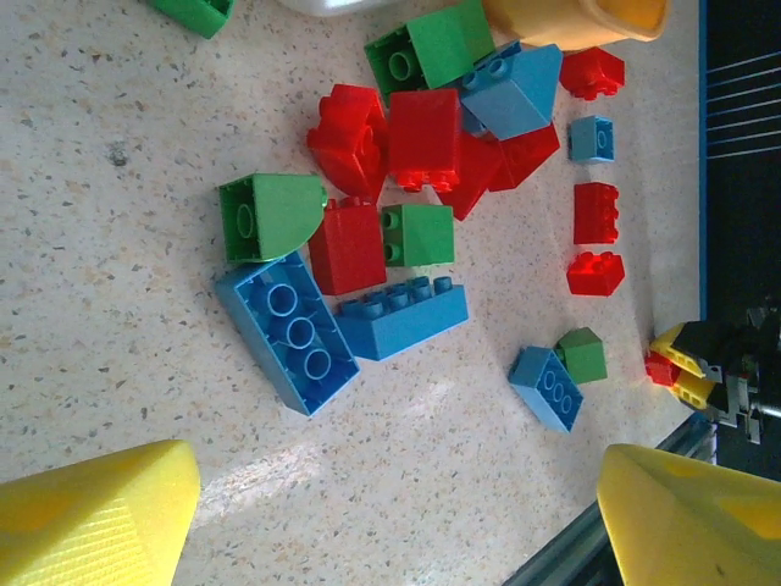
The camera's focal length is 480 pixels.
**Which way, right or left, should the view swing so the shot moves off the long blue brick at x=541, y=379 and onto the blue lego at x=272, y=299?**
left

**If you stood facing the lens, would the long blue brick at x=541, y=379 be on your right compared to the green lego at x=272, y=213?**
no

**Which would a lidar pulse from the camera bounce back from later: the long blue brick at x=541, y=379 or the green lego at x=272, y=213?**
the long blue brick

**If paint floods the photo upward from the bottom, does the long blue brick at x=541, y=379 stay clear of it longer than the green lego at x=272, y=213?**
no

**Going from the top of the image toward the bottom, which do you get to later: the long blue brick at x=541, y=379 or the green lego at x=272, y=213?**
the long blue brick

